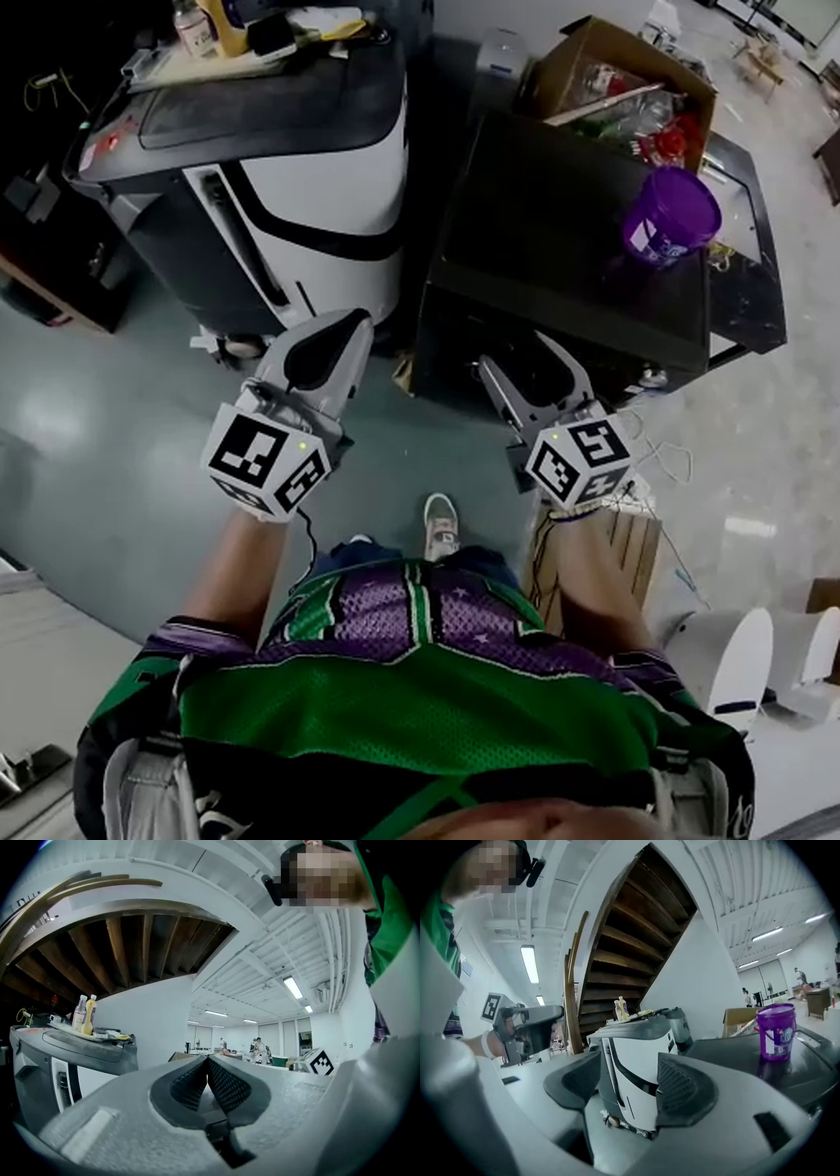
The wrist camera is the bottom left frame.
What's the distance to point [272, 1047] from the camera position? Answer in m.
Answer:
4.71 m.
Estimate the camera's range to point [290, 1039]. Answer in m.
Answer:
That's 4.26 m.
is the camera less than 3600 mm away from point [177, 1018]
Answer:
yes
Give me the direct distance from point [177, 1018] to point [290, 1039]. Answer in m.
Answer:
Best guess: 5.82 m.
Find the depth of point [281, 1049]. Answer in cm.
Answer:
434 cm from the camera.
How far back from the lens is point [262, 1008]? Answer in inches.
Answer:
It's about 154 in away.
